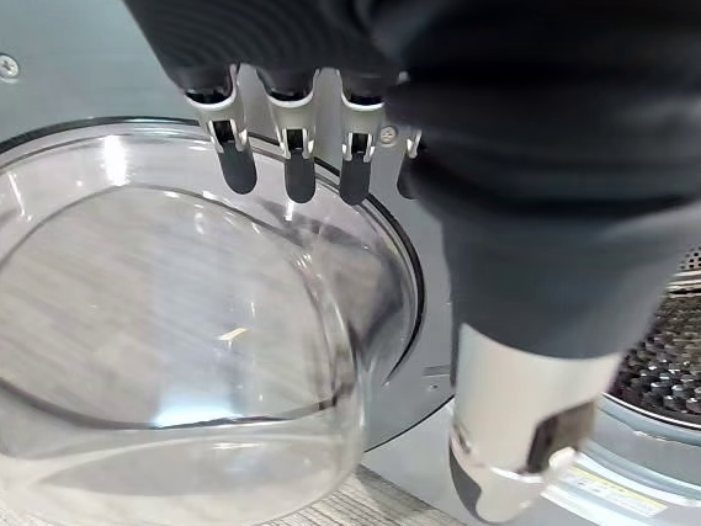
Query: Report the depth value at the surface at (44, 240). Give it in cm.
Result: 21.7
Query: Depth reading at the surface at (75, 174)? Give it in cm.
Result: 20.4
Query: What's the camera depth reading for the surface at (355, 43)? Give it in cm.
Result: 6.8
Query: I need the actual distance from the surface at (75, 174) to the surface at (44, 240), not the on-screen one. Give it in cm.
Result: 4.6
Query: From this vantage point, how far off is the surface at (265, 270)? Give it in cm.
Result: 24.2
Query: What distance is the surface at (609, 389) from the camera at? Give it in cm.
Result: 35.8
